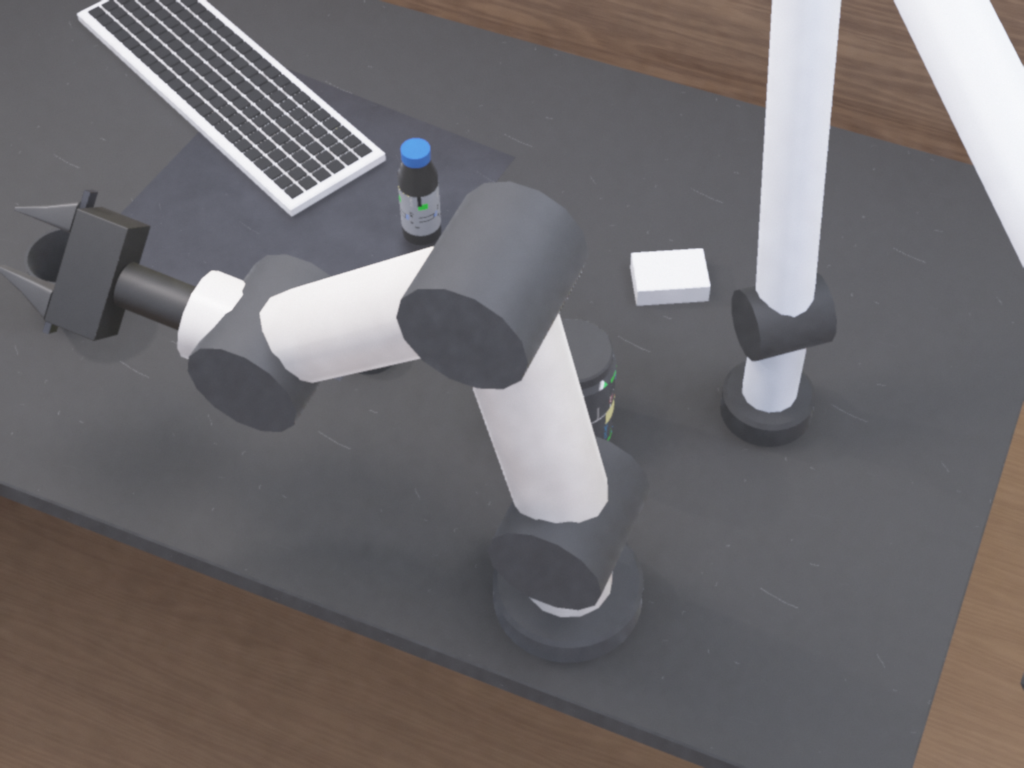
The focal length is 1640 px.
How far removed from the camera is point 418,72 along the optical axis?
6.320ft

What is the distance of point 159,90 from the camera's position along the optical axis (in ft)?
6.224

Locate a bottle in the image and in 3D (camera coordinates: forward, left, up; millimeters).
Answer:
(418, 193), at (1696, 97, 197)

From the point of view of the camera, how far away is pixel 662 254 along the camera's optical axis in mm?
1714

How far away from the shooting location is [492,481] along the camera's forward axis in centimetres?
157.2

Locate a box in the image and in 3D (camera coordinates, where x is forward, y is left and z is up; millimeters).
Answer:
[670,277], at (1695, -164, 110)

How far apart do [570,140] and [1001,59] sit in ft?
2.841

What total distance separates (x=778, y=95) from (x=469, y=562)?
1.677ft

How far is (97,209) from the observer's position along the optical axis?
1.411 m

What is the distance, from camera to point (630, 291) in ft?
5.630

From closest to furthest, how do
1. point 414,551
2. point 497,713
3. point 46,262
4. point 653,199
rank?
point 414,551 → point 46,262 → point 653,199 → point 497,713

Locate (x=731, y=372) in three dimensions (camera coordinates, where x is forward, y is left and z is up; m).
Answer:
(1.606, -0.215, 0.011)

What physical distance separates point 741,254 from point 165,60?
2.340ft

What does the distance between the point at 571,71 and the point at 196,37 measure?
0.446 m

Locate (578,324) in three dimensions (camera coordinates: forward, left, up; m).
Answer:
(1.528, -0.062, 0.055)

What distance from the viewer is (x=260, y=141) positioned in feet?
6.023

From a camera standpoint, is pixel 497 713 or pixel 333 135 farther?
pixel 497 713

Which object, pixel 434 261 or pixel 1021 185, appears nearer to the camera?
pixel 1021 185

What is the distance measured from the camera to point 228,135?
1841 millimetres
